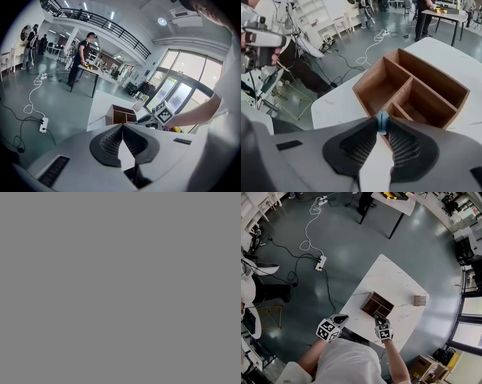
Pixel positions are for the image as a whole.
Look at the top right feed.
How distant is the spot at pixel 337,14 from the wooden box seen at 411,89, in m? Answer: Around 3.70 m.
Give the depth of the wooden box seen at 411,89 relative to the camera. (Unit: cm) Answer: 17 cm.
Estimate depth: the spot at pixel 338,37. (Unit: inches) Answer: Depth: 113 in.
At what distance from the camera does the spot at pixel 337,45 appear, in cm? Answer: I'd say 244 cm.
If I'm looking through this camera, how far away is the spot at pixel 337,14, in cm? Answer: I'd say 232 cm.
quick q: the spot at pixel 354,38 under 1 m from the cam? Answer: No
